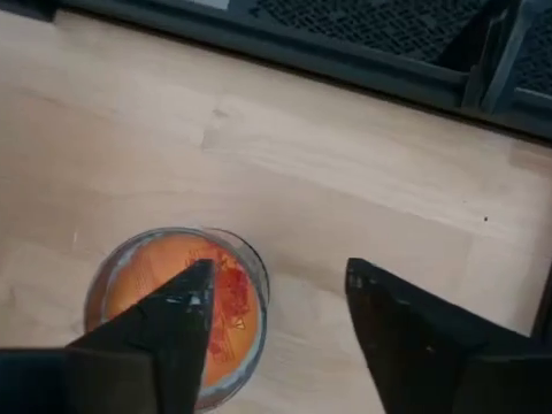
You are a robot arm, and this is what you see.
Which way, left or right, should the black frame rail at pixel <334, 74> be dragged across the image to reach the round tin at pixel <139, 276>? -> left
If someone slid the black frame rail at pixel <334, 74> over to the round tin at pixel <139, 276>, would it travel up or down in the frame? -> down
Moving 3 inches along the pointing direction, do the gripper's fingertips overshoot the black frame rail at pixel <334, 74>? Reply YES or NO. -> NO.
